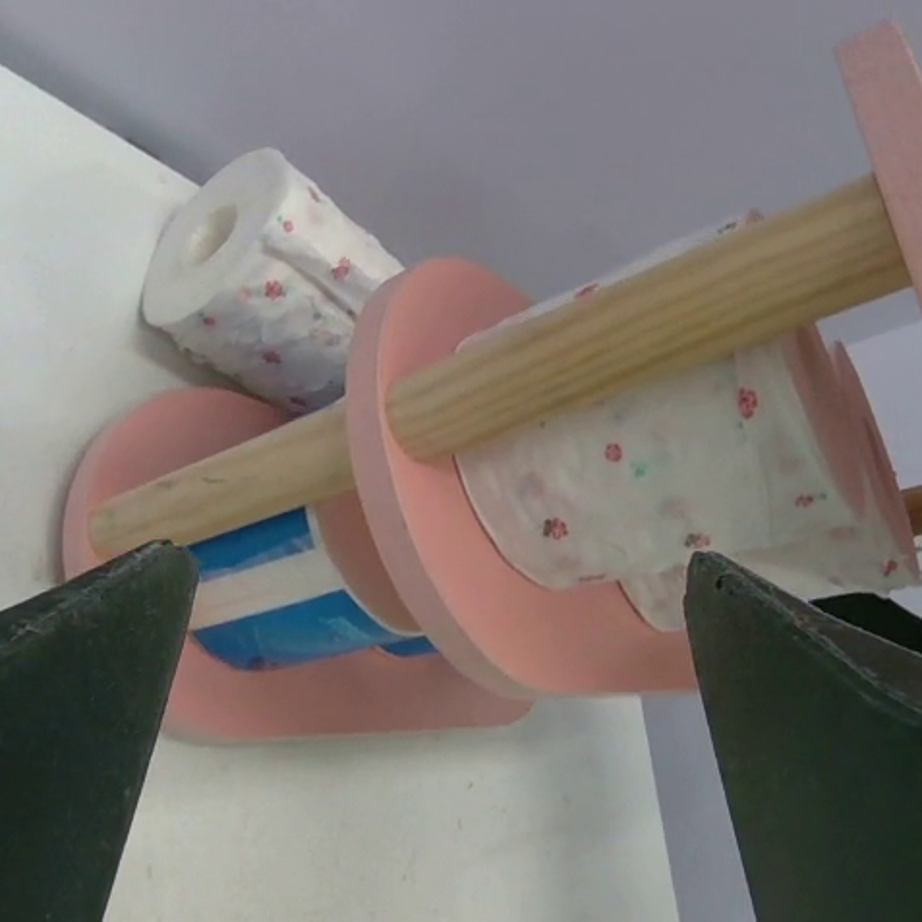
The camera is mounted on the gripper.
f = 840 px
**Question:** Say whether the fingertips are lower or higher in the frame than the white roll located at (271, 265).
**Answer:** lower

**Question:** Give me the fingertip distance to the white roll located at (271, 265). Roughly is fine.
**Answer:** 30 cm

